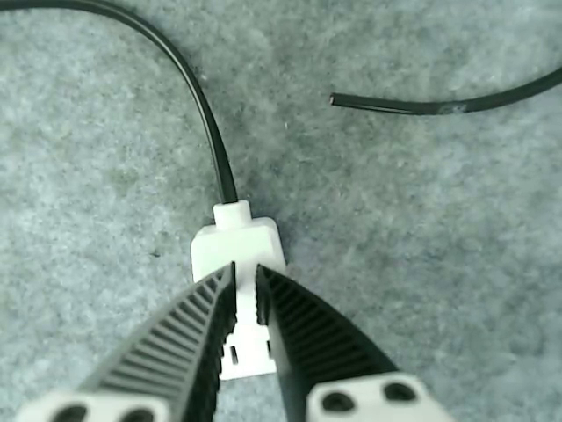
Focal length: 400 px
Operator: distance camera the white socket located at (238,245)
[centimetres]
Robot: 12 cm
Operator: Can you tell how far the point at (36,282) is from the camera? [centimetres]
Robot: 13 cm
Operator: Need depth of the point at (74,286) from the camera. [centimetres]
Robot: 13 cm
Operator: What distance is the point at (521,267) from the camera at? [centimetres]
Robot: 13 cm
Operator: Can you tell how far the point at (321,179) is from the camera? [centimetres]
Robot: 12 cm
